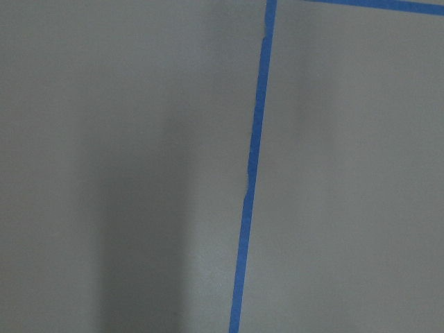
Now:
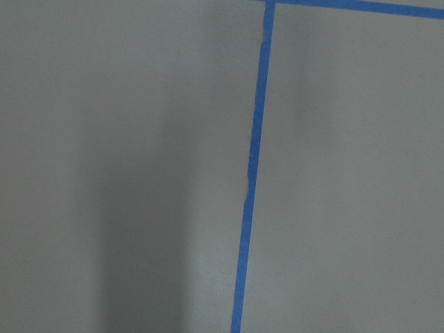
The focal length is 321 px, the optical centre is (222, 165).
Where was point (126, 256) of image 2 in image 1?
[125, 251]
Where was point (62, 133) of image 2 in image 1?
[61, 127]
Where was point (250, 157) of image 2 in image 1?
[250, 153]
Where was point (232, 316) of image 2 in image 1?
[230, 312]
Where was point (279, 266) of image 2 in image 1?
[278, 262]
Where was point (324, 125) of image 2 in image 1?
[325, 121]
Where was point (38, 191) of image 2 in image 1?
[37, 186]
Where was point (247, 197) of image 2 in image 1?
[247, 193]
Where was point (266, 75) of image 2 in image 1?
[267, 70]
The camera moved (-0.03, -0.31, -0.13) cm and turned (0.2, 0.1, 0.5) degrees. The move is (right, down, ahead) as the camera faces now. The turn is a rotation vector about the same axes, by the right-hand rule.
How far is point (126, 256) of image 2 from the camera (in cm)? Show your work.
Match in image 1: (125, 251)
Lens distortion: small
Without the rotation = (125, 251) rotated by (-0.2, -0.1, -0.5) degrees = (125, 253)
Parallax in y = 253 − 256 = -3 px, too small to triangulate
Depth ≈ 32.7 cm
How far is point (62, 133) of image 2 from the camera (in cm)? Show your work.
Match in image 1: (61, 127)
Lens distortion: small
Without the rotation = (61, 127) rotated by (-0.2, -0.1, -0.5) degrees = (60, 130)
Parallax in y = 130 − 133 = -3 px, too small to triangulate
Depth ≈ 32.2 cm
